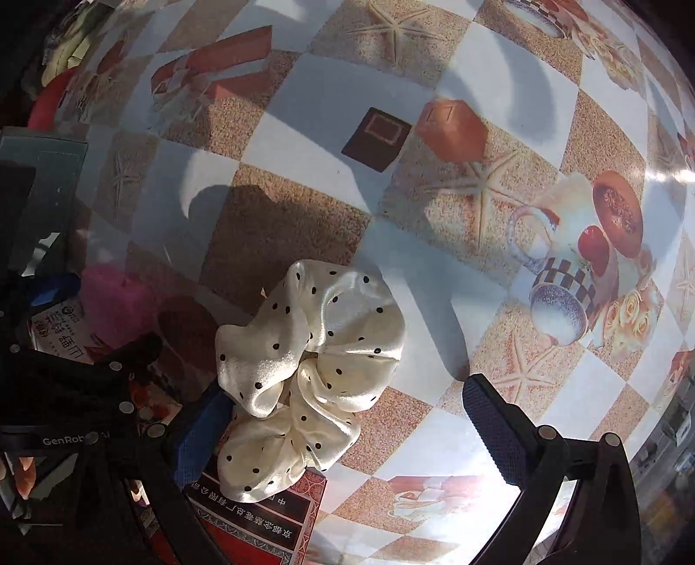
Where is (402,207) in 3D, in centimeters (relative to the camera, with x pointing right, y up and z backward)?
(2.3, 3.8, -10.9)

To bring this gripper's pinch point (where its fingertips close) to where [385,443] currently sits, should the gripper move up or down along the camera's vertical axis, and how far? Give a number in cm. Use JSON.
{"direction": "down", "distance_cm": 4.8}

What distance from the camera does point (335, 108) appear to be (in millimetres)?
102

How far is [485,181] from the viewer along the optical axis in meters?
0.10

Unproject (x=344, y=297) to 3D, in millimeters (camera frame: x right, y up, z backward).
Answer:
(-2, 0, -104)

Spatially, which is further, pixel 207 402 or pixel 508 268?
pixel 508 268

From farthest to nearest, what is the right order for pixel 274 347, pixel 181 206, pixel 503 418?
pixel 181 206
pixel 274 347
pixel 503 418

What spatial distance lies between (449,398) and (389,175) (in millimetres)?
112

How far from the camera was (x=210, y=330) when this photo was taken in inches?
5.43

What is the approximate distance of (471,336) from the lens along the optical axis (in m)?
0.12

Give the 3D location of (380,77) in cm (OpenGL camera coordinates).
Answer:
(1.4, 10.4, -9.5)

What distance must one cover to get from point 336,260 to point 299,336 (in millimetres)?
40

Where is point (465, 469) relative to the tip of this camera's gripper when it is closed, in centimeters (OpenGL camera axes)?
(7.3, -7.4, -0.6)

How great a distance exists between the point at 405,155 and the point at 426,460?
166 millimetres

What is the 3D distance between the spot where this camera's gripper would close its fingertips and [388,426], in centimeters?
4.0

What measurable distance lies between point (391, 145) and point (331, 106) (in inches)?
1.39

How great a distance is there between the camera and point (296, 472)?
0.10 meters

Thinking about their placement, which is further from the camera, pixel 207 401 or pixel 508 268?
pixel 508 268

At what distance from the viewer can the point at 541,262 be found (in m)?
0.10

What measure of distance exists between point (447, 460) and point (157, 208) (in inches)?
9.27

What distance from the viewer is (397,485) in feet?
0.48

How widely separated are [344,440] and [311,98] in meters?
0.16

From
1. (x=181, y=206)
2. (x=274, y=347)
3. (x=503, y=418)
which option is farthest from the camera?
(x=181, y=206)

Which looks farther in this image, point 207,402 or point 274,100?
point 274,100

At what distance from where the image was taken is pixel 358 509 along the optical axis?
0.517 feet

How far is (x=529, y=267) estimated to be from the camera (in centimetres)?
10.5

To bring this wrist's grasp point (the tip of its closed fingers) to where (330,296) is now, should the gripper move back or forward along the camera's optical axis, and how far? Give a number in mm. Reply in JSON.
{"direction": "back", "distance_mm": 28}
